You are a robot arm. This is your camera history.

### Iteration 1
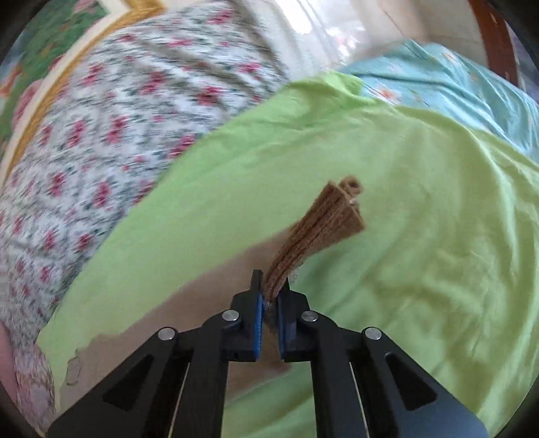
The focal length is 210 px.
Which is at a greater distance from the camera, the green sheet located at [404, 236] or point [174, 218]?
Point [174, 218].

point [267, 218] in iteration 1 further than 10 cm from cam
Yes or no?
Yes.


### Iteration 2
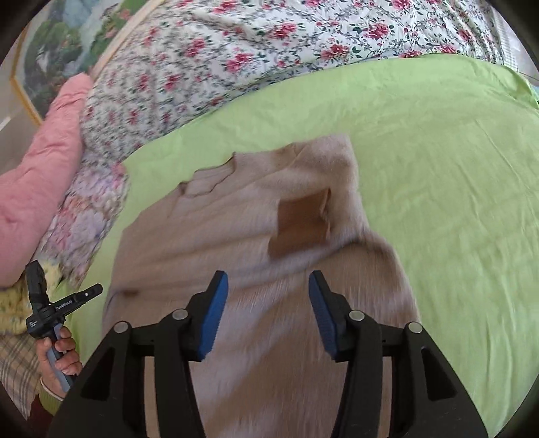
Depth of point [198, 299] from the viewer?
~8.6 cm.

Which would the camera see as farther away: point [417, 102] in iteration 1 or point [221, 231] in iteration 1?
Point [417, 102] in iteration 1.

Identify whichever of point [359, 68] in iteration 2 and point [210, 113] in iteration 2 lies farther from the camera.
Point [210, 113] in iteration 2.


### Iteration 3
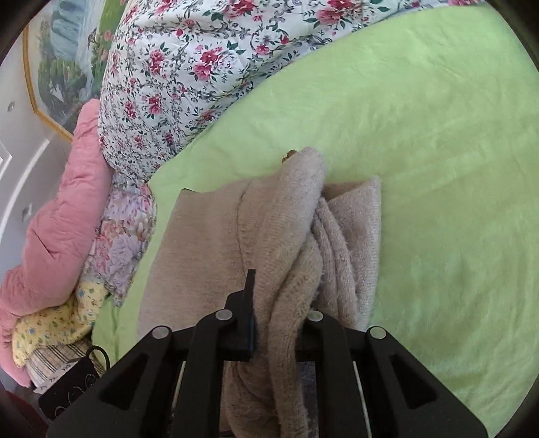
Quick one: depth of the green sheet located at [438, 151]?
~9.9 cm.


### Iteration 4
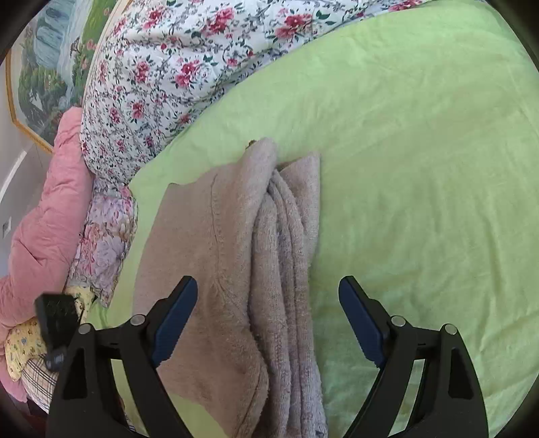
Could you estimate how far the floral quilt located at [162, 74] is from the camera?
~25.5 cm.

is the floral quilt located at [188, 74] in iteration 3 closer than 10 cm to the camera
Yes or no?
No.

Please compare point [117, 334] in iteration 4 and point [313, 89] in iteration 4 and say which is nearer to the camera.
Point [117, 334] in iteration 4.

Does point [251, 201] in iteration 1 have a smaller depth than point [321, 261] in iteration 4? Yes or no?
No.

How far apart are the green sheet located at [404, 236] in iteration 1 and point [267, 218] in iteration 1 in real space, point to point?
~13.8 cm.

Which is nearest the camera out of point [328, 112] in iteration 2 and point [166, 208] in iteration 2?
Point [328, 112] in iteration 2.

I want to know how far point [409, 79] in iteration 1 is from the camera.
~42.1 cm.

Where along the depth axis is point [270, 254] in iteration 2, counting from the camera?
~20.4 cm.

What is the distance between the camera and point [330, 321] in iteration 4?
~12.2 cm.

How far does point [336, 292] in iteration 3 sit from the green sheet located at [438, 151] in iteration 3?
~11.7 cm.

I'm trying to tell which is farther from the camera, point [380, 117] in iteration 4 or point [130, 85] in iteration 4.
Point [130, 85] in iteration 4.

